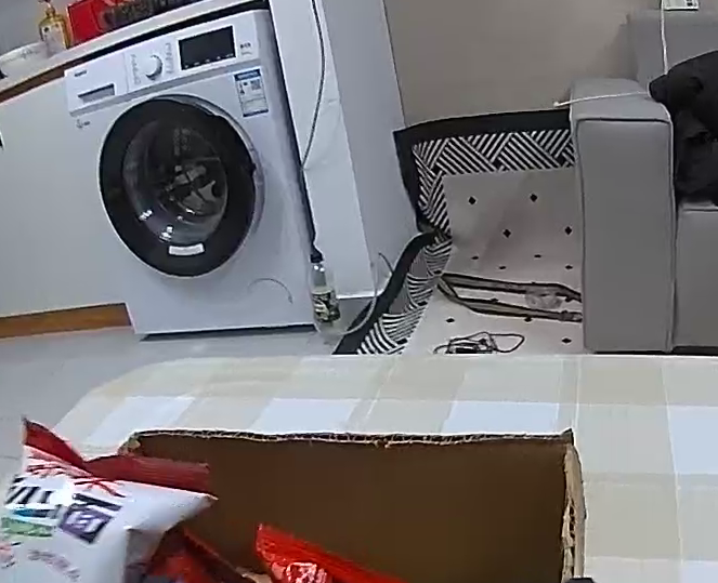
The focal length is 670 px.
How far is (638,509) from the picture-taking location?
1.207 feet

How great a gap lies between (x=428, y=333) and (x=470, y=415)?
1.276 meters

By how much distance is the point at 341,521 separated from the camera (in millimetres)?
313

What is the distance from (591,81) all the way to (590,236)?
0.589 meters

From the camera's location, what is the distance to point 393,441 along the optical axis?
0.284 meters

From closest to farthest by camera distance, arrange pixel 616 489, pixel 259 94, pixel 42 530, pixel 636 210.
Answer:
pixel 42 530
pixel 616 489
pixel 636 210
pixel 259 94

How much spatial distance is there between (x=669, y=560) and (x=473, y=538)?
0.129m

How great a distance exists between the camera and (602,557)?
33.7 cm

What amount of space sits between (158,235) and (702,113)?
1527 mm

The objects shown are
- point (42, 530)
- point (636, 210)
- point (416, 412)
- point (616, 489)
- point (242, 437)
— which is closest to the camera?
point (42, 530)

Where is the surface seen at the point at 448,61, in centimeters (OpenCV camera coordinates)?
(29.3, -78.6, 213.9)

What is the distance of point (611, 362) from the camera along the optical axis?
0.537 m

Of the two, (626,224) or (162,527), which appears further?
(626,224)

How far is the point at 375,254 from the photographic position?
1957 mm

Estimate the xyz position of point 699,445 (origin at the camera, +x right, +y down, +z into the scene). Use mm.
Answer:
(239, 99, 414)

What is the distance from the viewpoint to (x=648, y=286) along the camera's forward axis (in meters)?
1.440

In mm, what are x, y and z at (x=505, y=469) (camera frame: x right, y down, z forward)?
(63, 76, 274)

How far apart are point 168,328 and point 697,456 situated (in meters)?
1.980

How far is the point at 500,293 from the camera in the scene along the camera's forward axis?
6.333 ft

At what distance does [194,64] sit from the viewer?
5.747 feet

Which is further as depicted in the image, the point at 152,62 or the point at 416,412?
the point at 152,62

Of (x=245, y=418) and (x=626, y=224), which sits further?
(x=626, y=224)

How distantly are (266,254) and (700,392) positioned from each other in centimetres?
159.5
